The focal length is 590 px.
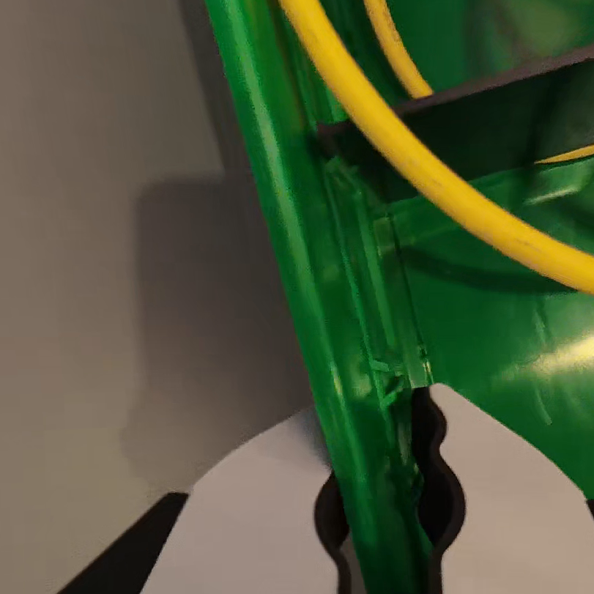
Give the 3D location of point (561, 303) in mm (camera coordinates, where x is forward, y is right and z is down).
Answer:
(178, 83, 2)

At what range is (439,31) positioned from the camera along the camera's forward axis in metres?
0.191

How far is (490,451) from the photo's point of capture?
0.098 meters

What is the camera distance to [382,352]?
0.453ft

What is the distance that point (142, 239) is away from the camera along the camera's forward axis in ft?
0.702

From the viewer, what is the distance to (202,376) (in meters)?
0.208

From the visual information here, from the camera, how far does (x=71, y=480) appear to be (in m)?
0.219

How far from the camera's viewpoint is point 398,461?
12.1 cm

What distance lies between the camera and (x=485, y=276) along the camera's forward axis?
0.184 metres

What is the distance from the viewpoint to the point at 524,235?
4.12 inches
